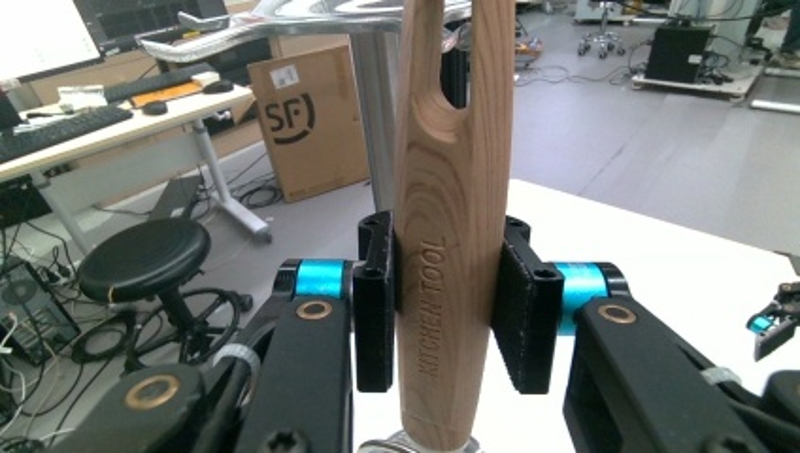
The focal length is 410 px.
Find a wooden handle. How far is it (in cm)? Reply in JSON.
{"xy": [453, 142], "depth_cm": 8.3}
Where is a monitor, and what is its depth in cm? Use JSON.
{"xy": [48, 46], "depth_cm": 121.8}
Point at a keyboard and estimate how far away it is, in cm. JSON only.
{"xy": [23, 144], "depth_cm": 114.3}
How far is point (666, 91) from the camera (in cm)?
278.2
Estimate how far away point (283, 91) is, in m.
1.732
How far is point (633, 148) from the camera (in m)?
2.185
